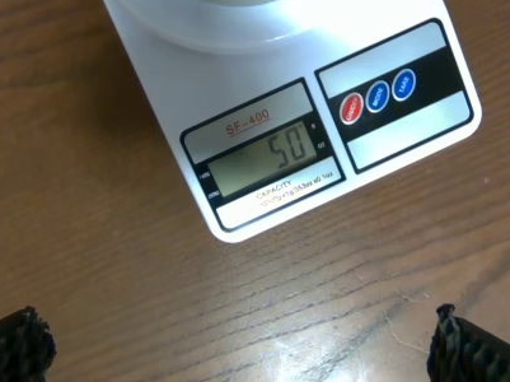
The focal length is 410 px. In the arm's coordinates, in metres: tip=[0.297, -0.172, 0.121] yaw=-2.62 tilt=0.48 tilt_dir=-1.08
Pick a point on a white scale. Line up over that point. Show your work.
White scale: pixel (309, 87)
Where the gripper would land: (238, 261)
Offset right in the image ≈ 0.035 m
Offset up in the image ≈ 0.088 m
Image right, in the arm's axes = (cos(yaw), sin(yaw)) = (cos(-2.62), sin(-2.62)) = (-0.867, -0.498)
Image up, in the arm's axes = (-sin(yaw), cos(yaw)) = (0.498, -0.867)
Move = offset right × image right + offset up × image up = 0.035 × (-0.867, -0.498) + 0.088 × (0.498, -0.867) = (0.013, -0.094) m
Goal = tip + move = (0.297, -0.172) + (0.013, -0.094) = (0.310, -0.266) m
Length of the move = √(0.013² + (-0.094)²) = 0.095 m
Lined up before the move (within 0.02 m)? 0.095 ≥ 0.02, so no
